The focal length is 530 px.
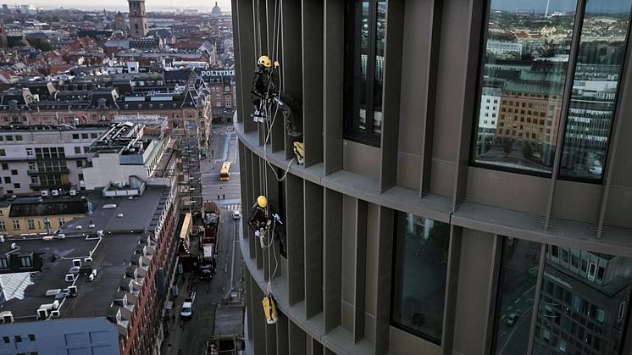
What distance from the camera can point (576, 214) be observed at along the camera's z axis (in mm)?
9938

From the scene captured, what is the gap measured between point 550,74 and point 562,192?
7.34 feet

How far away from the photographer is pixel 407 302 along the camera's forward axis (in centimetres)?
1266

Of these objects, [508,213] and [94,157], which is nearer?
[508,213]

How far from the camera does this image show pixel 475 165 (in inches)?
425

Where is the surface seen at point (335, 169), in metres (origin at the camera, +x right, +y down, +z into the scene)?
(0.51, -0.20, 13.46)

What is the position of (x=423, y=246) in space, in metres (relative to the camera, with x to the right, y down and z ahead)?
(2.43, 1.58, 11.93)

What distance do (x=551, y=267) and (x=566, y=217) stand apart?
998 mm

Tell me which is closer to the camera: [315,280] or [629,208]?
[629,208]

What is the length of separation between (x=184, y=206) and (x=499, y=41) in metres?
69.2

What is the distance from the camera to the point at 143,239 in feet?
151

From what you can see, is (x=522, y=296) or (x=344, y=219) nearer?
(x=522, y=296)

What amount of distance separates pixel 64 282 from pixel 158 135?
41.3 meters

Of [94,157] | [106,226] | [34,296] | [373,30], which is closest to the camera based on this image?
[373,30]

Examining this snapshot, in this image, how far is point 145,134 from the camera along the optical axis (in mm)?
76688

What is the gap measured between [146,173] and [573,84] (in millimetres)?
57488

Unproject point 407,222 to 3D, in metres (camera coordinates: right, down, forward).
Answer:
(2.09, 1.03, 12.07)

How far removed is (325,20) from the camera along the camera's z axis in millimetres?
12234

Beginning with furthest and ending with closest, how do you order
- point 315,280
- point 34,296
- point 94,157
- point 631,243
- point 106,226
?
point 94,157 > point 106,226 > point 34,296 > point 315,280 > point 631,243

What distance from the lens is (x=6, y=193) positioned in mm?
78688

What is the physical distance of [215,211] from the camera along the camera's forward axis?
79.2m

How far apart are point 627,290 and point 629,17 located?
189 inches

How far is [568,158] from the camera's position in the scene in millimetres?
9766
